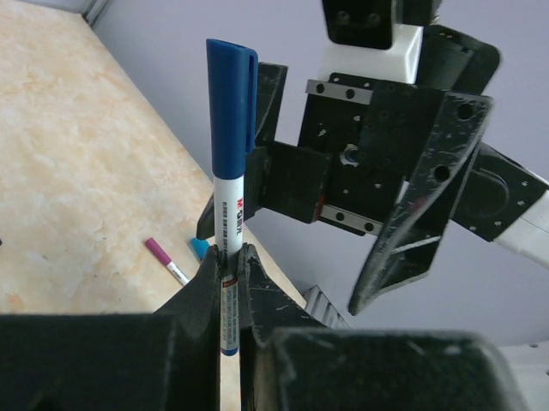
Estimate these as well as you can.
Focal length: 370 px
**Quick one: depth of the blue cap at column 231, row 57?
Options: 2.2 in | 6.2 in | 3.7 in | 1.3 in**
3.7 in

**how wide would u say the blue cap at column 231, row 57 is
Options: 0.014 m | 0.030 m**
0.014 m

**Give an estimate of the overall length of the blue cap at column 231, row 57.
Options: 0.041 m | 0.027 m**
0.041 m

